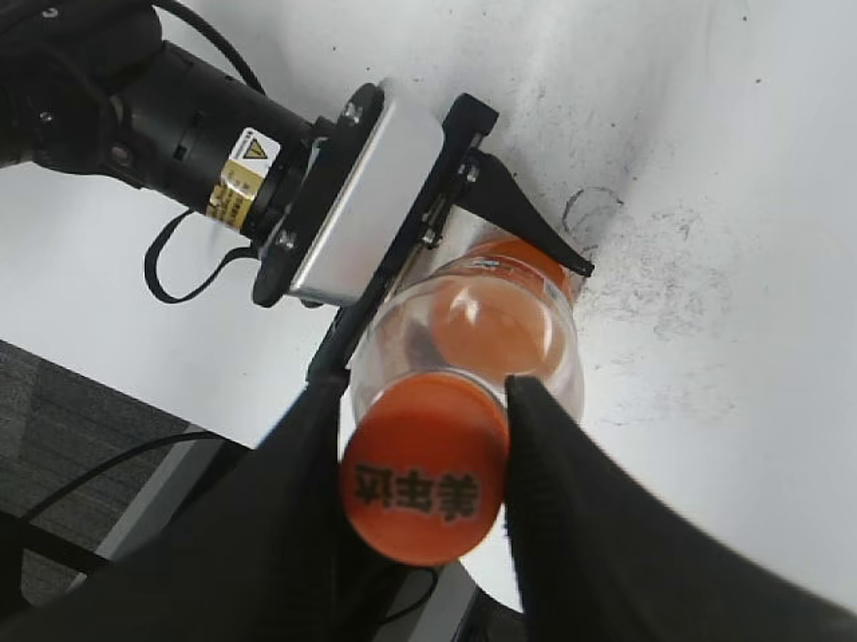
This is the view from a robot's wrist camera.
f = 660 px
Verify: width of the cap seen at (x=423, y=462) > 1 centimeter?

Yep.

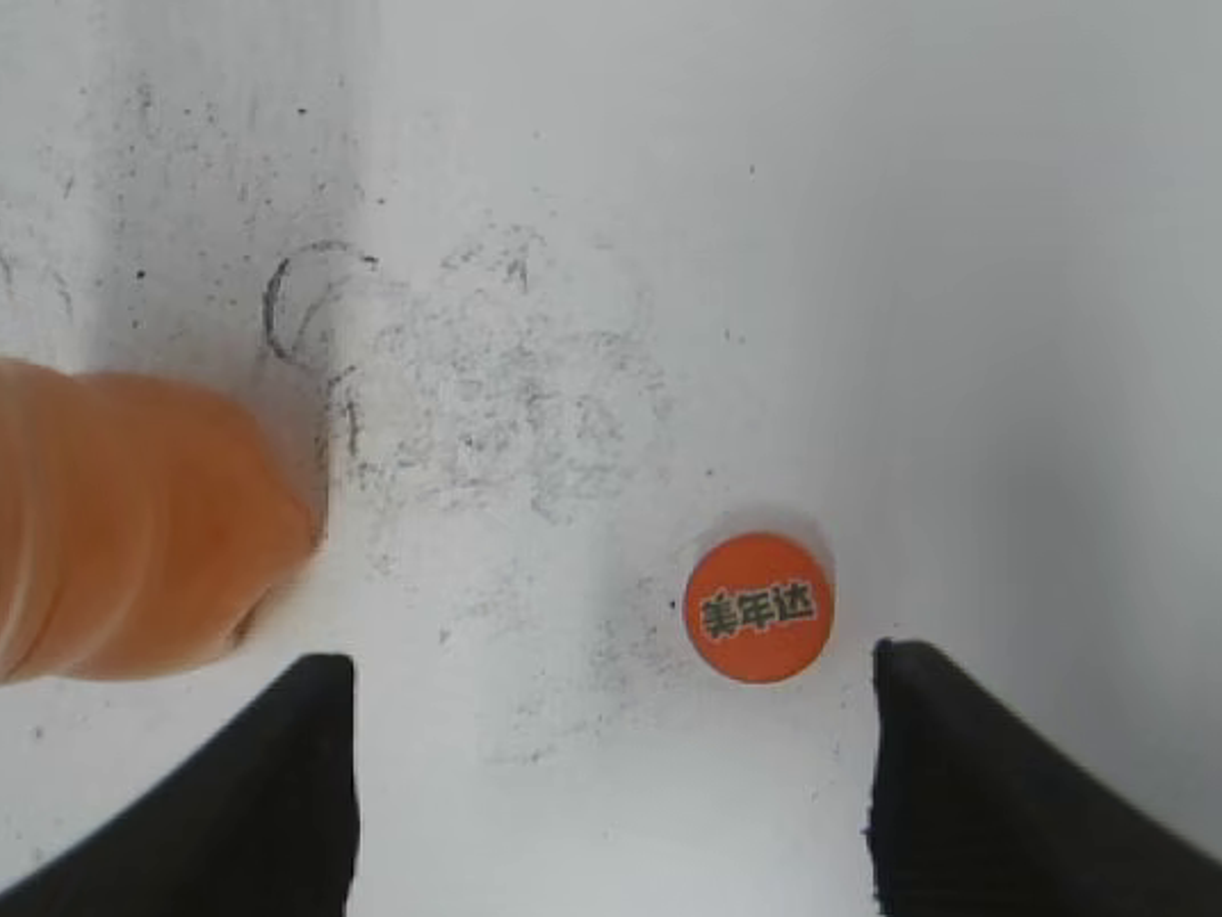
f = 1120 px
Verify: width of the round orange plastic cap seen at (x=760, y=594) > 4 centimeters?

Nope.

